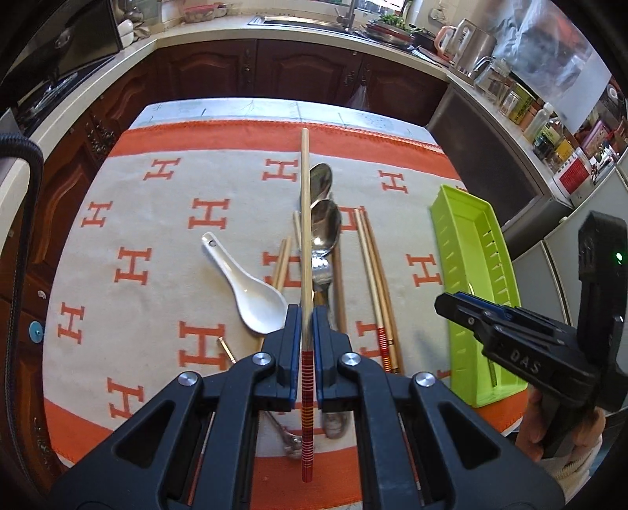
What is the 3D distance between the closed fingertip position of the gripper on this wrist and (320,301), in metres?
0.10

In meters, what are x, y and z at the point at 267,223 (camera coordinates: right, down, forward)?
(-0.047, -0.025, 0.275)

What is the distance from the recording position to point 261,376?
7.4 centimetres

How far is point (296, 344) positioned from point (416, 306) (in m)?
0.21

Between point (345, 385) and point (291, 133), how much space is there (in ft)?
1.26

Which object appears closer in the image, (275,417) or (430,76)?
(275,417)

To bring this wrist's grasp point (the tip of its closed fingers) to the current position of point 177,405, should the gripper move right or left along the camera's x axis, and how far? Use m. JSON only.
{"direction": "left", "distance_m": 0.039}

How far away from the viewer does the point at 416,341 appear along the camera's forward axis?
233 millimetres

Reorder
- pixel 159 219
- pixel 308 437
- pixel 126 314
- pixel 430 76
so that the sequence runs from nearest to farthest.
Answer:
1. pixel 308 437
2. pixel 126 314
3. pixel 159 219
4. pixel 430 76

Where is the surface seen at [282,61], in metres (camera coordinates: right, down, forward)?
(-0.086, -0.632, 0.648)

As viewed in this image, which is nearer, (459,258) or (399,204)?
(459,258)

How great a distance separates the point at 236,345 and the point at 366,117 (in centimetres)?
49.6

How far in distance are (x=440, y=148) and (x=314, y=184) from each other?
0.39 m

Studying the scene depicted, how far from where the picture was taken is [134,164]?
287 mm

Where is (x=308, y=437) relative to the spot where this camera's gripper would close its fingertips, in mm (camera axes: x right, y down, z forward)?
(0, 58, -41)

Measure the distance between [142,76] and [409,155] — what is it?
2.607 ft

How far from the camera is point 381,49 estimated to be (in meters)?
0.62

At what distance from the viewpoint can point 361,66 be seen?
2.245ft

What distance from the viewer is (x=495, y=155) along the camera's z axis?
562mm

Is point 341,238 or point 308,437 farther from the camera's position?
point 341,238

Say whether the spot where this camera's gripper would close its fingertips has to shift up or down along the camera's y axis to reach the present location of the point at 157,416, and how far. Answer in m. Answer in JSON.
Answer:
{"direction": "down", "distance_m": 0.017}

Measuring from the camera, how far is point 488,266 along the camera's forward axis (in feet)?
1.00

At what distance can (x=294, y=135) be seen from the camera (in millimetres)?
370

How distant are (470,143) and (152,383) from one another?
1012 millimetres

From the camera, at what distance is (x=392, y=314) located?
0.798ft

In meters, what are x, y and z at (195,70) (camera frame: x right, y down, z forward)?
(-0.390, -0.608, 0.605)

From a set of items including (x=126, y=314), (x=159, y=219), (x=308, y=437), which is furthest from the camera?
(x=159, y=219)
